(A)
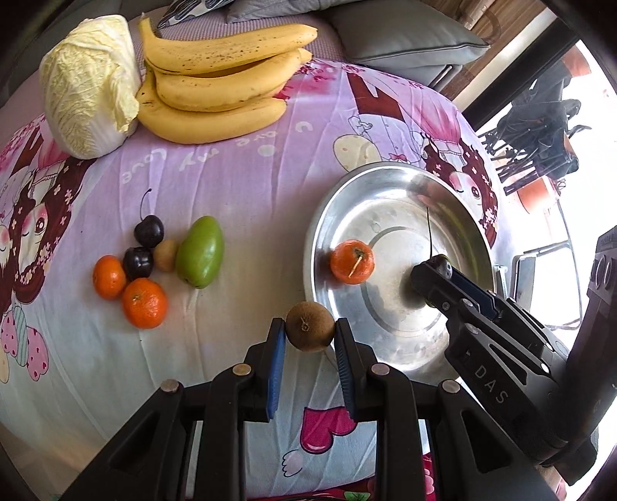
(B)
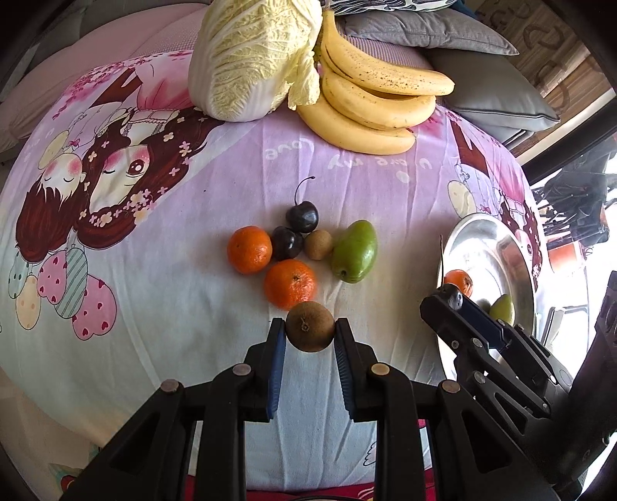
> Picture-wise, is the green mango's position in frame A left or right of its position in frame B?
Left.
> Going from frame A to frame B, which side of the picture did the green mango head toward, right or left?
Right.
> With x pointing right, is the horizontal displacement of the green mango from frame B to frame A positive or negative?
Negative.
